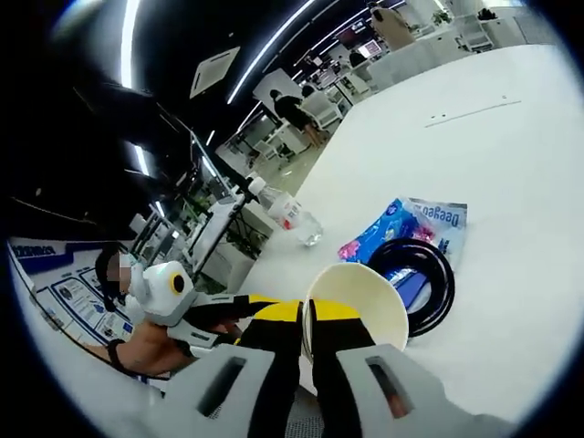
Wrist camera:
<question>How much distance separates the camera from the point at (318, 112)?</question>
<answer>2.741 meters</answer>
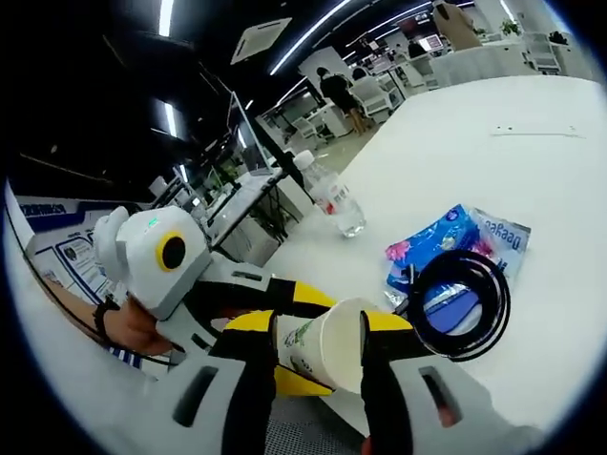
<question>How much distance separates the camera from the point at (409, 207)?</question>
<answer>0.320 meters</answer>
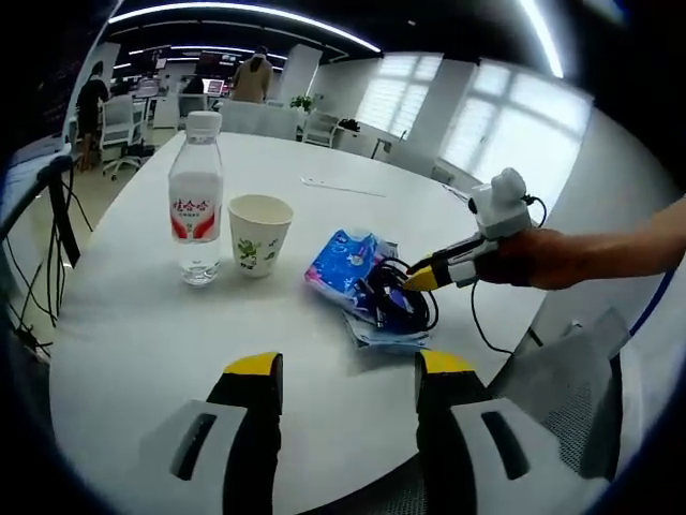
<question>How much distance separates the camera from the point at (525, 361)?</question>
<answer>0.267 meters</answer>
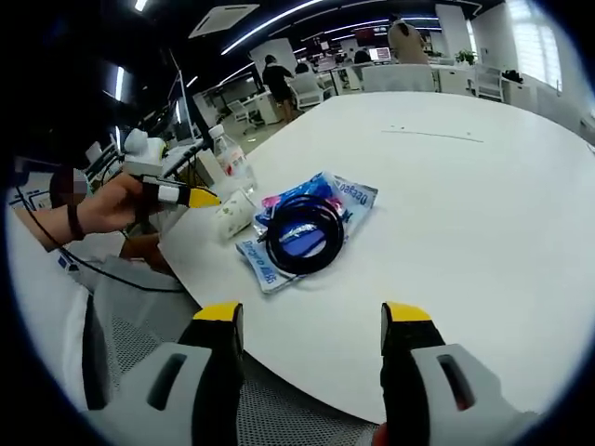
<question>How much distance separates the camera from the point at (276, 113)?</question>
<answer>3.816 meters</answer>
